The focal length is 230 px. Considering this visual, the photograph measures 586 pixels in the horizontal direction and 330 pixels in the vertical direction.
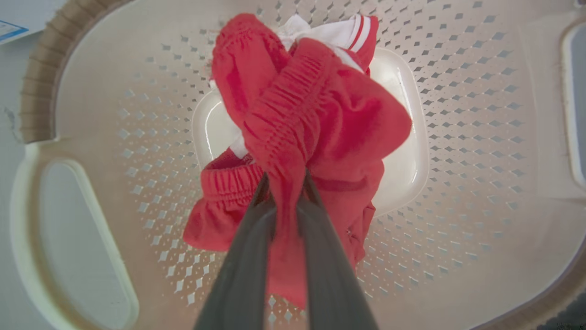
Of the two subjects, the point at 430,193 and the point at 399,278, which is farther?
the point at 430,193

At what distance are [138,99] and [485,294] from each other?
0.911 feet

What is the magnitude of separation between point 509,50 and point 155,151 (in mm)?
280

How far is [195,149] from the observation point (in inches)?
8.73

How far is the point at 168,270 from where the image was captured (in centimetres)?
16.0

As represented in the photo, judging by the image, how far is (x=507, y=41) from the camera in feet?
0.525

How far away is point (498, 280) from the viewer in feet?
0.518

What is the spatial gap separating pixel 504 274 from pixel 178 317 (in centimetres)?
23.4

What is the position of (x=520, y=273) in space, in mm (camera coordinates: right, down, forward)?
(166, 83, 153)

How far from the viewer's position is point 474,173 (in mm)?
219

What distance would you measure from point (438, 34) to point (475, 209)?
0.551 feet

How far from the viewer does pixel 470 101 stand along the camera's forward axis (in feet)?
0.678

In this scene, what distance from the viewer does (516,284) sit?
149mm

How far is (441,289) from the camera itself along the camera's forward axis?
16.9 centimetres

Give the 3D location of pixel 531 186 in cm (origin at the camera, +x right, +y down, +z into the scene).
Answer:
(19.1, 2.2, 16.9)

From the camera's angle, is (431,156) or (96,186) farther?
(431,156)

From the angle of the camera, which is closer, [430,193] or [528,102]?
[528,102]

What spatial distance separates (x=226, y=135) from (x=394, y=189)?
0.217 m

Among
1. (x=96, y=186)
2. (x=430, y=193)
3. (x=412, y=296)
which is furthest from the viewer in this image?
(x=430, y=193)

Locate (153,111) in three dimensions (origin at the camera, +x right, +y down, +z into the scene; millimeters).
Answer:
(-103, -35, 168)

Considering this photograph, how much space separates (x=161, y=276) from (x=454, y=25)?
0.298 meters

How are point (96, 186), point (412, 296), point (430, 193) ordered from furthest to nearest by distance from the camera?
1. point (430, 193)
2. point (412, 296)
3. point (96, 186)

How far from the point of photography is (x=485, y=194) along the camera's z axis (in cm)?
20.7
